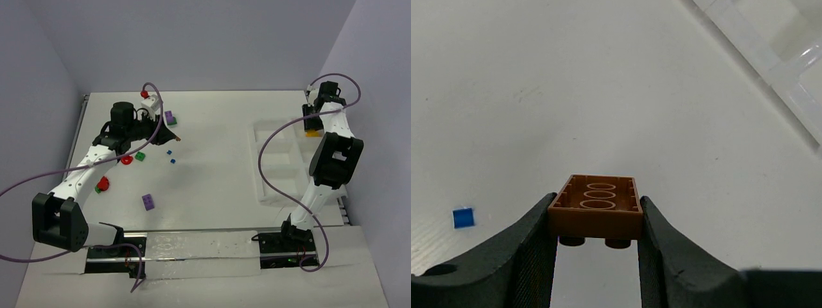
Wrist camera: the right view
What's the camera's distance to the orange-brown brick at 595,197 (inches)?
5.7 inches
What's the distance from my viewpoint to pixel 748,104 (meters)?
0.461 meters
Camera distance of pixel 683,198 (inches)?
15.6 inches
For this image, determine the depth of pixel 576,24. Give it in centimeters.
40.6 centimeters
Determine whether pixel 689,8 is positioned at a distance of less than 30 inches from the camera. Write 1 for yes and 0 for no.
1
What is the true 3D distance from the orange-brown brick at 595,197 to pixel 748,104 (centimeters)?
37.0 centimeters
